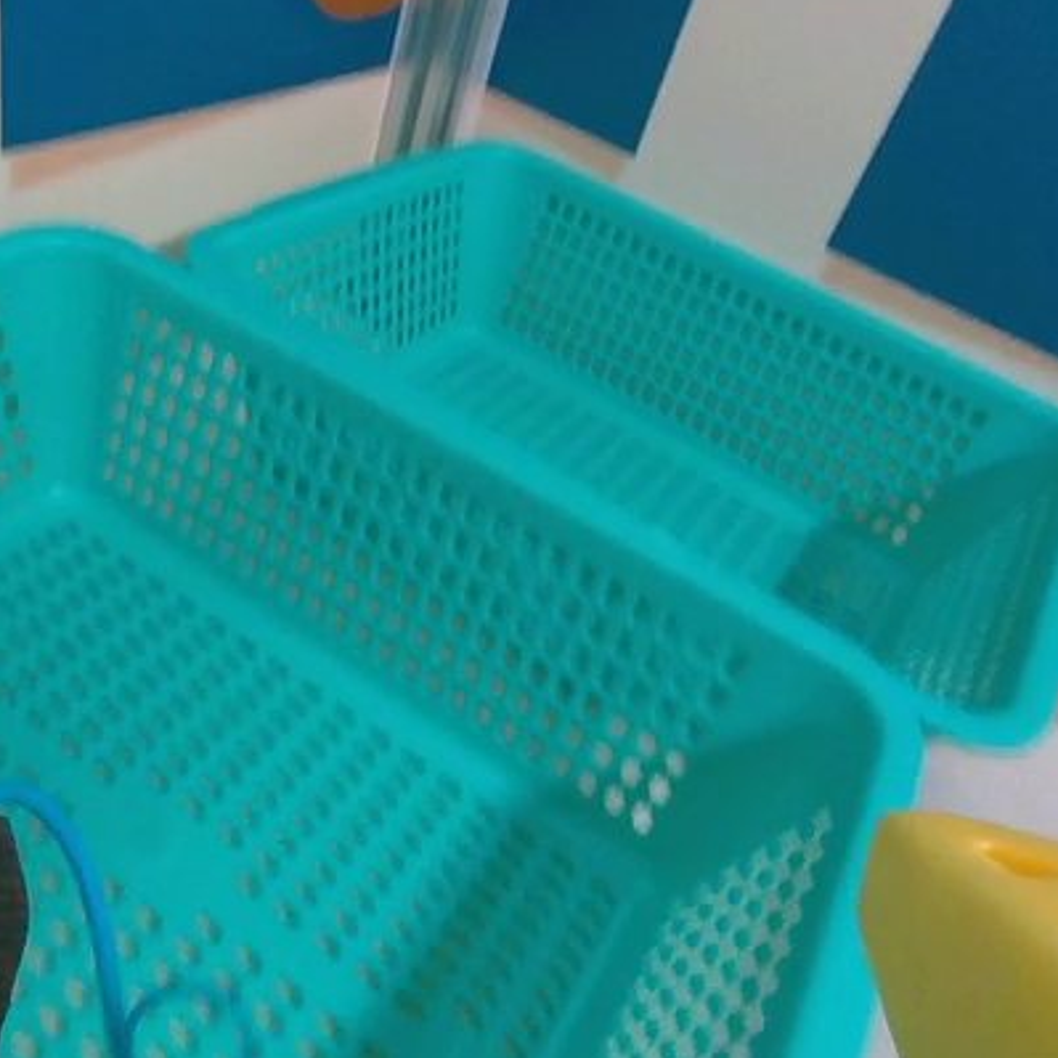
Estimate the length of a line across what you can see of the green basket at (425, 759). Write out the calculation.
Physical size ≈ 20.3 cm
Edge pixels: (140, 988), (321, 353)
Size in the image = √((321 − 140)² + (988 − 353)²) = 660 px
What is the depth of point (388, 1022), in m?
0.30
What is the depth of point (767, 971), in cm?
24.2
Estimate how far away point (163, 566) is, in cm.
40.8
